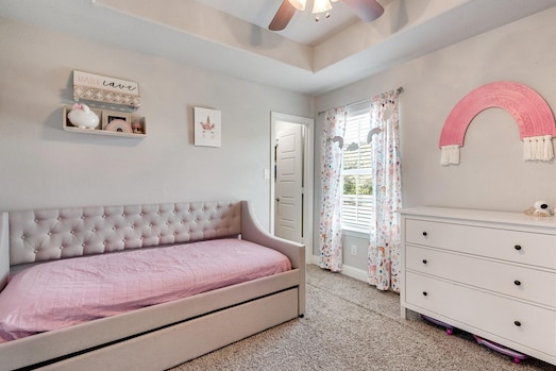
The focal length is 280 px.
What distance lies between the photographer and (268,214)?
3554 mm

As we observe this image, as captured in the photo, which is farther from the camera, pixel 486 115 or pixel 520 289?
pixel 486 115

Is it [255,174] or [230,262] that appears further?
[255,174]

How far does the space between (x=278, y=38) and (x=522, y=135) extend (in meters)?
2.26

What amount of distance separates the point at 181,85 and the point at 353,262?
9.34 feet

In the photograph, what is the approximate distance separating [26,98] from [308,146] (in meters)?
3.01

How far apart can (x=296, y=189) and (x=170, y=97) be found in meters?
2.13

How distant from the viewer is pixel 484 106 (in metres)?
2.29

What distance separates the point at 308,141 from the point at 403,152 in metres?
1.37

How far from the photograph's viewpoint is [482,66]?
2.32 metres

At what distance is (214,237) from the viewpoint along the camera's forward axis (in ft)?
9.76

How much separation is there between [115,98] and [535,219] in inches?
130

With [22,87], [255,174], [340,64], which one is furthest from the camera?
[255,174]

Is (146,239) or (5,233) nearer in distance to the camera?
(5,233)

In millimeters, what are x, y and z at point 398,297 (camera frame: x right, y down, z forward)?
(1223, 1138, 2829)

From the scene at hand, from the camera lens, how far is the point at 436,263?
2147 millimetres

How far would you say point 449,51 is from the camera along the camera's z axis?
2.52 meters

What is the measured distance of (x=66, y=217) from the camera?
221 cm

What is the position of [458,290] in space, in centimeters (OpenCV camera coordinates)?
(131, 77, 203)

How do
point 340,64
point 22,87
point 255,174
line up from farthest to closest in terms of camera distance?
1. point 255,174
2. point 340,64
3. point 22,87

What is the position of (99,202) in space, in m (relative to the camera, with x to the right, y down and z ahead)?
(-1.59, 0.15, 2.42)

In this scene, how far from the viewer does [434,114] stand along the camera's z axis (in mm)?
2647

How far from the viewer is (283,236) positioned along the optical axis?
14.4ft
